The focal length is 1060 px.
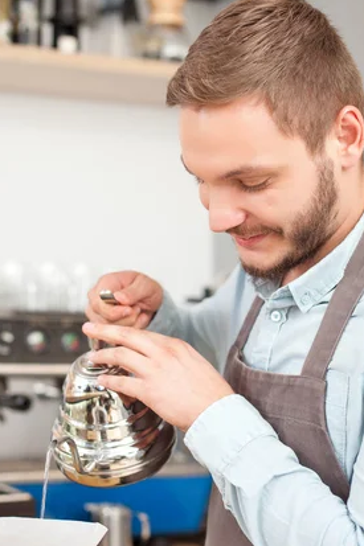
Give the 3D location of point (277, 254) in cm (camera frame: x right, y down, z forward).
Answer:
(12, -2, 136)

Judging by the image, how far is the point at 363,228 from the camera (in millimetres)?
1410

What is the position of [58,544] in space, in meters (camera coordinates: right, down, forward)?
(-0.14, 0.31, 1.24)

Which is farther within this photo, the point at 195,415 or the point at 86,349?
the point at 86,349

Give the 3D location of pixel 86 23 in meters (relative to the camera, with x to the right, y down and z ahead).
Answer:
(-0.29, -0.76, 3.23)

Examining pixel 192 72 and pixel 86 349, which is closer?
pixel 192 72

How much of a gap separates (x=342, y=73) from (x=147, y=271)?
216 cm

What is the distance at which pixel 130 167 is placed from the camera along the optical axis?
346cm

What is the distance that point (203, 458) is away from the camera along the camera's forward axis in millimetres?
1260

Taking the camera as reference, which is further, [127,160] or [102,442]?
[127,160]

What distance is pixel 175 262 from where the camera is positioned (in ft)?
11.6

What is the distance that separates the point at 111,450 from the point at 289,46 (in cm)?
56

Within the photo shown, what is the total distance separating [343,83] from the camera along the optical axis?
4.41 ft

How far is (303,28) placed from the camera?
52.7 inches

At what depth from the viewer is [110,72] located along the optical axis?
3023 mm

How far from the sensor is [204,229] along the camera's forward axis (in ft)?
11.8

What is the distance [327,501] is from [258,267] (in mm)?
330

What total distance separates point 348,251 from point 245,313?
355mm

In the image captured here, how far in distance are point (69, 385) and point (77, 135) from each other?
205 cm

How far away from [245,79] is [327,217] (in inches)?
8.4

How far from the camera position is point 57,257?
333 centimetres
